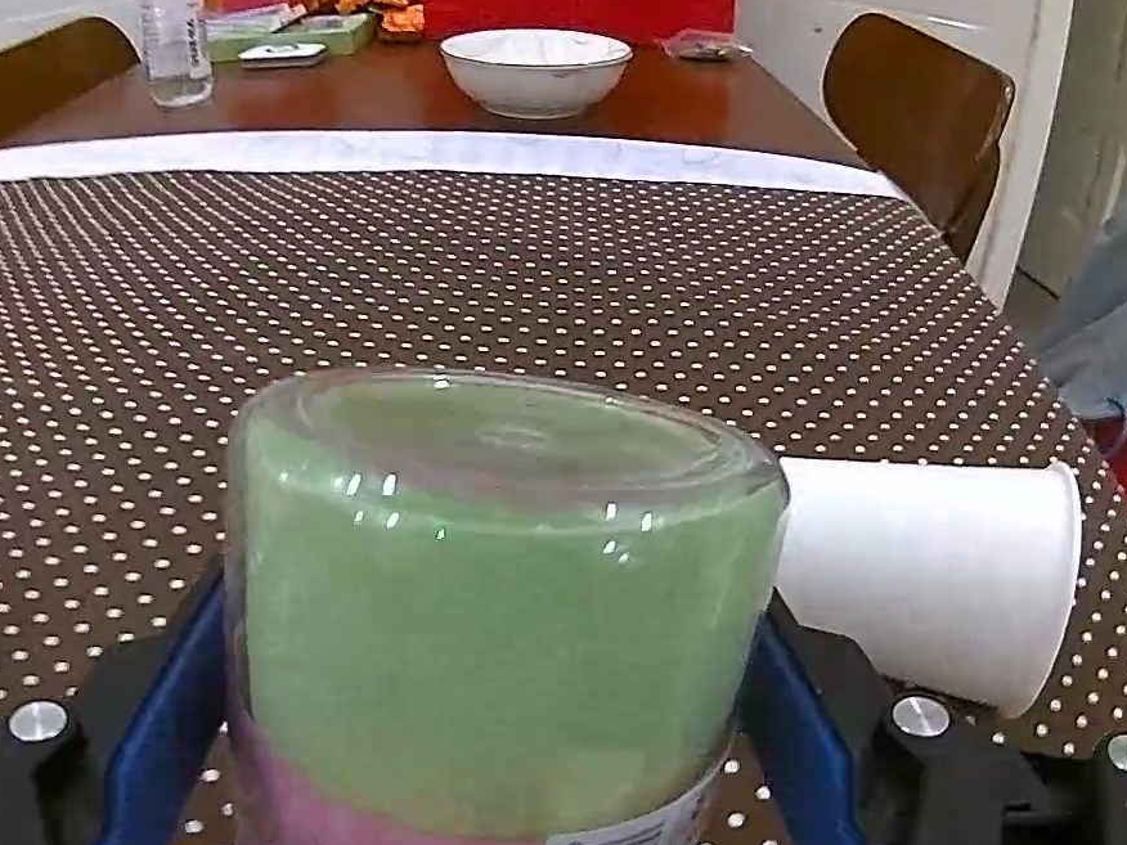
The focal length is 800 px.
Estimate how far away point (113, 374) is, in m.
0.337
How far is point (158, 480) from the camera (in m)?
0.280
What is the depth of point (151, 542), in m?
0.255
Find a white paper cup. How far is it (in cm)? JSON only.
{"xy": [942, 571], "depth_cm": 17.0}
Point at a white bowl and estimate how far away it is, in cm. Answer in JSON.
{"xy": [513, 71], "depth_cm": 61.3}
